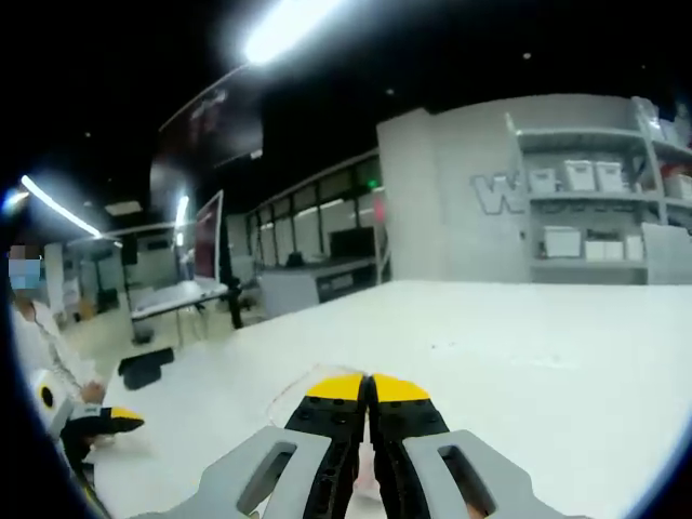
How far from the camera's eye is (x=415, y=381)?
0.299 m

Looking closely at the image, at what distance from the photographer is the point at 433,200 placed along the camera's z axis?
2381 mm

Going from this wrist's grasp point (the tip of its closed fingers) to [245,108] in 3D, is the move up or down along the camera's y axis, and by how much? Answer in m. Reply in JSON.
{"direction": "up", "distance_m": 0.452}

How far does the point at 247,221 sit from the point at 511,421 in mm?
5691

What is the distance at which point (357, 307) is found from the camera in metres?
0.720

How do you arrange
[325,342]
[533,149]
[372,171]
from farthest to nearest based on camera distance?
[372,171], [533,149], [325,342]

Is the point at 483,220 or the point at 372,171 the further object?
the point at 372,171

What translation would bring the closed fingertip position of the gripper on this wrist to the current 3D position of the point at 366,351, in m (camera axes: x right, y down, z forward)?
(-0.003, 0.103, 0.287)

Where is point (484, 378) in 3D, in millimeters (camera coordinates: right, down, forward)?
(178, 160, 269)

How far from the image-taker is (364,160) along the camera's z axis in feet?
11.662

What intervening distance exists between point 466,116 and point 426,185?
1103 millimetres

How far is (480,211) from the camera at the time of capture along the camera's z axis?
225.8 centimetres

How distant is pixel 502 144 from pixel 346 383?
9.296 ft

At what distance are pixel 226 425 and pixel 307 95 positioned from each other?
9.871 feet

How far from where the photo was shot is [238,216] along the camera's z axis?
4.702 metres

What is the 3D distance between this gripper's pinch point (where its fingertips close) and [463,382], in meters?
0.226

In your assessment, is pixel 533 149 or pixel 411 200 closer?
pixel 533 149

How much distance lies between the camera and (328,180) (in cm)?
405.6

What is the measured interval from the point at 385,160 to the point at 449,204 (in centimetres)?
96.8

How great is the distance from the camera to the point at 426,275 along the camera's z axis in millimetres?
2564

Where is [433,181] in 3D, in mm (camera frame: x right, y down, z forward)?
(797, -978, 2344)

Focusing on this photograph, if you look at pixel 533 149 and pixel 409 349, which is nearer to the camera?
pixel 409 349

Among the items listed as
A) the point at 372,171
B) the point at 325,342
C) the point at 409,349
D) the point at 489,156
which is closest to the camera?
the point at 409,349

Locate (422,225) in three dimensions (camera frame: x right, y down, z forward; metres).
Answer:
(0.685, -0.488, 2.503)

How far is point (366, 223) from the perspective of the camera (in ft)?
12.260

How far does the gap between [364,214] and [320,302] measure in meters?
2.029

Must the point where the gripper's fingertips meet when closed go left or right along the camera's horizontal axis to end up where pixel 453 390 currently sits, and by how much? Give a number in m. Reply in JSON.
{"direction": "right", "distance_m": 0.113}
